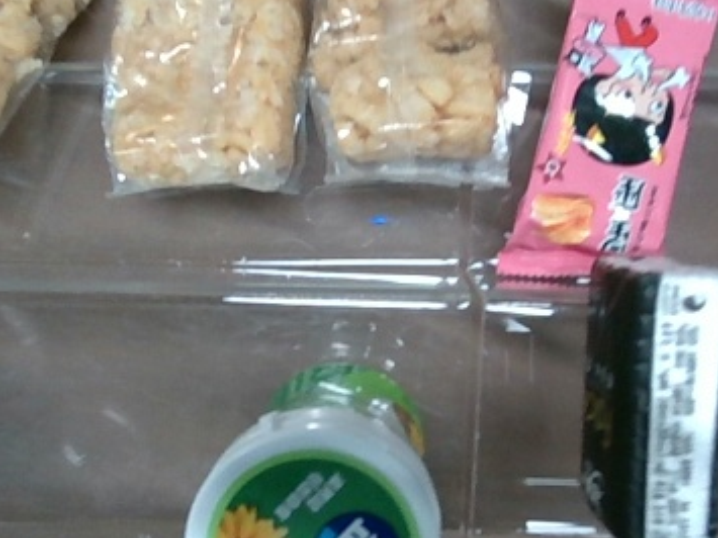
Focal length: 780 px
distance camera to the white-lidded translucent green gum bottle at (314,522): 0.164 meters
shallower of pixel (239,421) and pixel (561,215): Pixel (561,215)
distance to pixel (330,55) minus distance to pixel (401,478): 0.120 meters
spatial distance pixel (330,55) to the white-lidded translucent green gum bottle at (314,522): 0.178 meters
